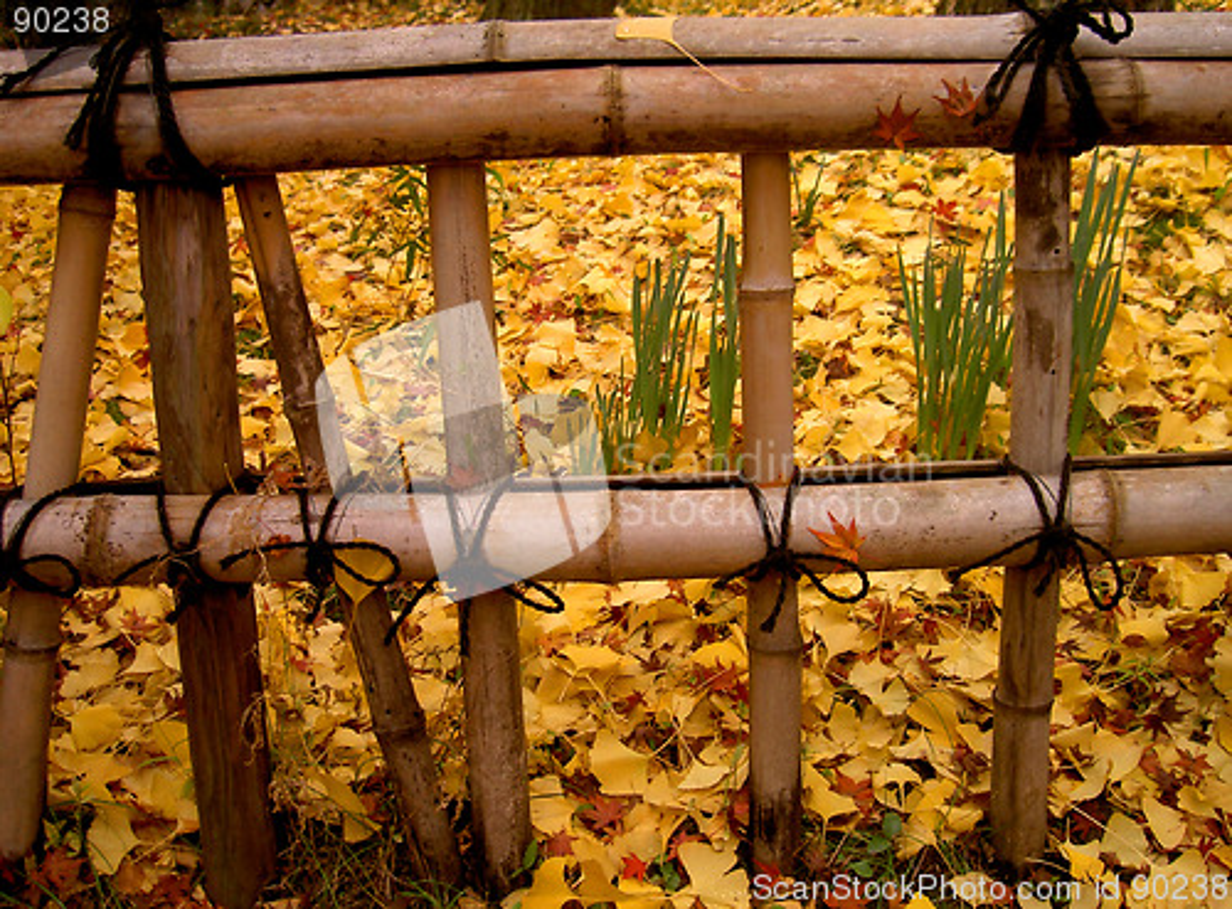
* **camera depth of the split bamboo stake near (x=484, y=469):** 1.17 m
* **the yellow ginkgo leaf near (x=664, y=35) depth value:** 1.08 m
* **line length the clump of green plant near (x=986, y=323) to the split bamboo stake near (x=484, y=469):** 0.43 m
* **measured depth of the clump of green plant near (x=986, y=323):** 1.33 m
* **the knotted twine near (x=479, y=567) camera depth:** 1.15 m
